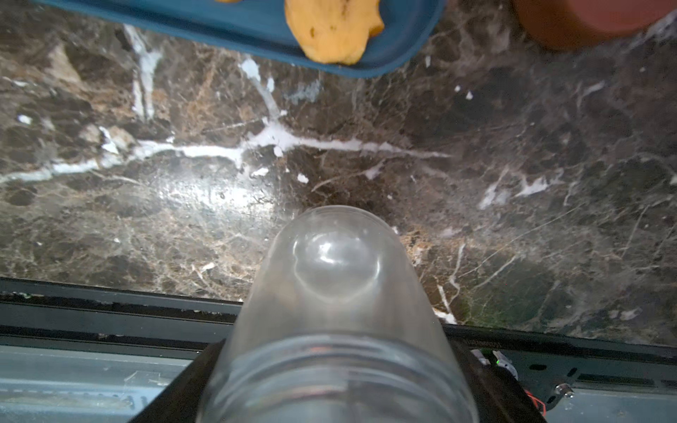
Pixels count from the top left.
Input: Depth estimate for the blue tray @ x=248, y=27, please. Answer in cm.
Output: roughly 11 centimeters
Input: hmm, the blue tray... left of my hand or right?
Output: left
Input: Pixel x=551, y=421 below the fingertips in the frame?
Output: yes
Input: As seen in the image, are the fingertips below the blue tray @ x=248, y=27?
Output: yes
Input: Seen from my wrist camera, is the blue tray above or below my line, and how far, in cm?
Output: up 11 centimeters
